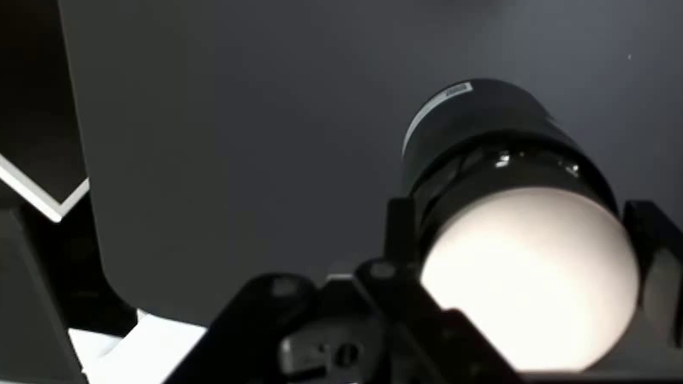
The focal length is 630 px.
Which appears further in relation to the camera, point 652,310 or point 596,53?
point 596,53

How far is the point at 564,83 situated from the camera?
399mm

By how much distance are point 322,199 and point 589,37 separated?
0.236 metres

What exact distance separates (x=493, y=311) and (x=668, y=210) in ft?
1.132

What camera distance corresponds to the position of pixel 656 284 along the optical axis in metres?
0.138

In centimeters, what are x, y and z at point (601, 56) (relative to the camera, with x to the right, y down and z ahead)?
(16.5, -8.6, 38.3)

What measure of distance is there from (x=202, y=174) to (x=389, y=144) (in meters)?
0.159

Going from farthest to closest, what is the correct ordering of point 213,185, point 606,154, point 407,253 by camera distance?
point 213,185 > point 606,154 > point 407,253

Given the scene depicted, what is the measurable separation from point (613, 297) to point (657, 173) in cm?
31.4

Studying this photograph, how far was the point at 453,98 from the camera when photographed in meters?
0.221

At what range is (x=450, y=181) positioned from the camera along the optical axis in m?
0.161

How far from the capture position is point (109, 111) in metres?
0.503

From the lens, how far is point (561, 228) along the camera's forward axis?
14.4cm

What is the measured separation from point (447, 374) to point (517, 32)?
340mm

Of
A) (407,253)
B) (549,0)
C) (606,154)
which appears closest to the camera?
(407,253)

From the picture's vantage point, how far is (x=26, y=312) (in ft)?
3.962

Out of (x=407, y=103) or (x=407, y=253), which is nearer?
(x=407, y=253)

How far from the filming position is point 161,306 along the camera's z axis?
623 mm

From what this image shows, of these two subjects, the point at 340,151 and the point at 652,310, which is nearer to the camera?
the point at 652,310

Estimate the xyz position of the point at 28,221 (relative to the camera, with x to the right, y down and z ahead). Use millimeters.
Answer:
(-513, 47, 1107)

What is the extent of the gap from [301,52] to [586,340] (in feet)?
1.064

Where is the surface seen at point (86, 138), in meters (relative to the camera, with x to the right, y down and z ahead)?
(-0.201, -0.044, 0.524)

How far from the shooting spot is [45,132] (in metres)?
0.996
